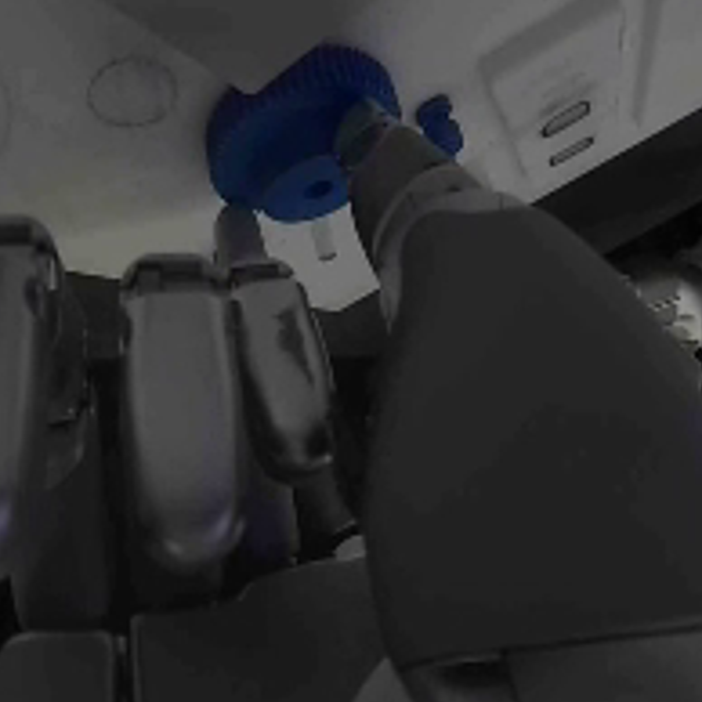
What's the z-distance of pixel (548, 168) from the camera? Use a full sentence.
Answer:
Measured from the camera, pixel (548, 168) is 9.3 inches away.
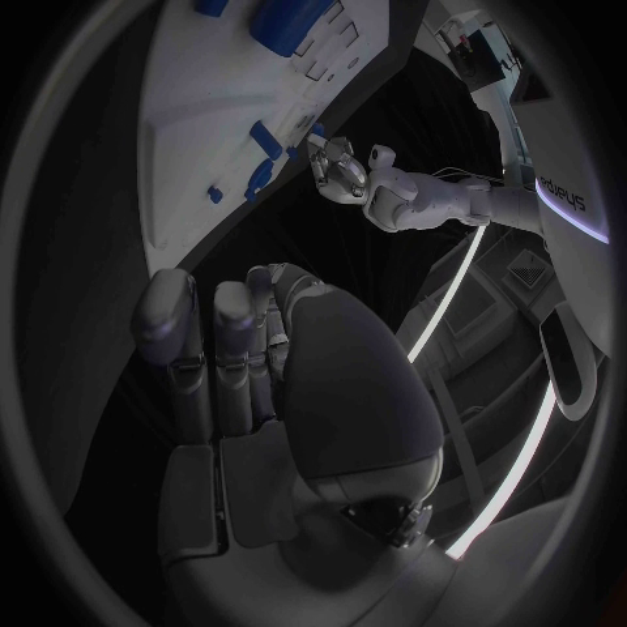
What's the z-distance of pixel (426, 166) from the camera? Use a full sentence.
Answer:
Measured from the camera, pixel (426, 166) is 32.6 inches away.
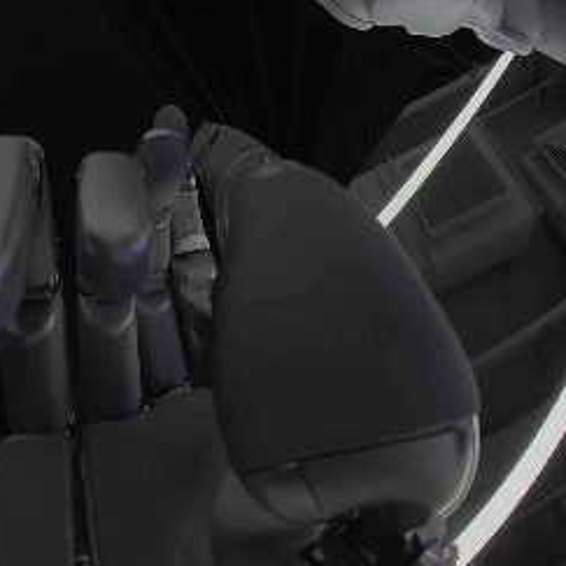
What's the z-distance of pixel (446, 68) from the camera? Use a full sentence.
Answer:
Measured from the camera, pixel (446, 68) is 46.1 inches away.
